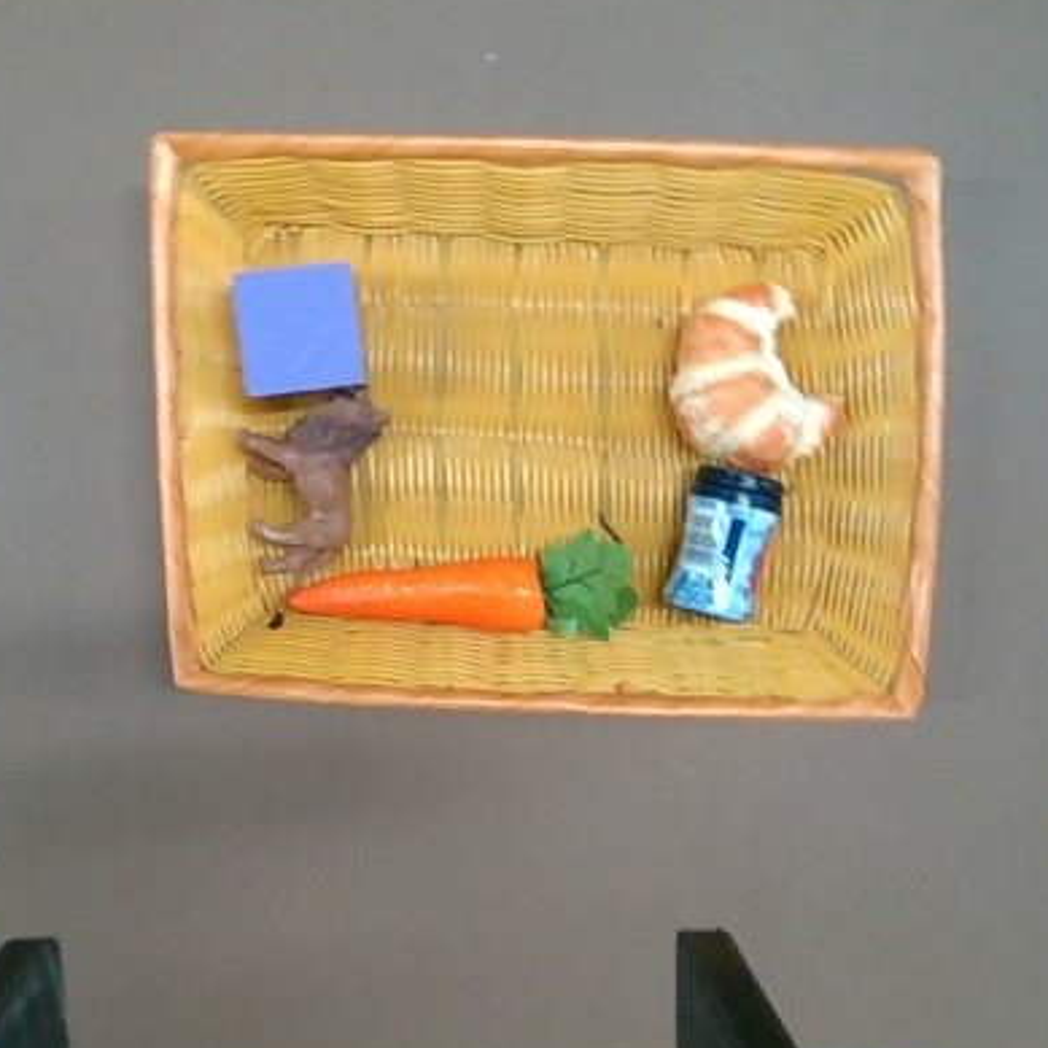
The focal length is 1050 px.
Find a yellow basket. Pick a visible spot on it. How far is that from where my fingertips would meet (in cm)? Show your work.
Where the fingertips would meet: pixel (373, 949), depth ≈ 16.4 cm
Yellow basket: pixel (529, 270), depth ≈ 57.5 cm
Forward = object depth - fingertip depth = 57.5 - 16.4 = 41.1 cm
Right of the fingertips ≈ 5.9 cm
Down from the fingertips ≈ -22.5 cm
Straight-line distance = √(forward² + right² + down²) = √(41.1² + 5.9² + (-22.5)²) = 47.2 cm
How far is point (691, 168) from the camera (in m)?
0.51
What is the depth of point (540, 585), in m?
0.57
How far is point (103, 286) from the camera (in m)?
0.58
